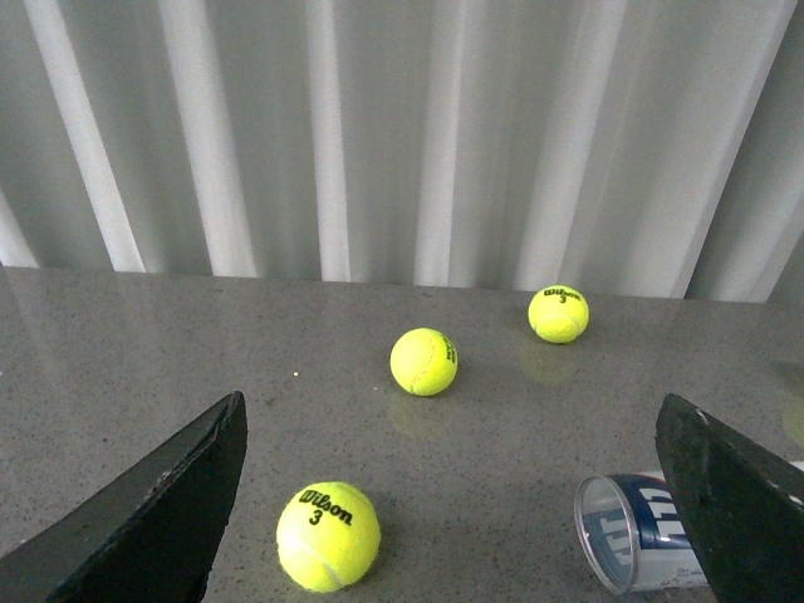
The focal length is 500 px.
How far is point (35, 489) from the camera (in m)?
0.393
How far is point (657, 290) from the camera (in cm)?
71.6
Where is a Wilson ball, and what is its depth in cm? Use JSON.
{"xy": [328, 537], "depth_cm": 31.0}
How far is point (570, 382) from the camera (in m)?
0.548
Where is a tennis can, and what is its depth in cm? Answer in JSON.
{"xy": [633, 532], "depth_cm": 29.9}
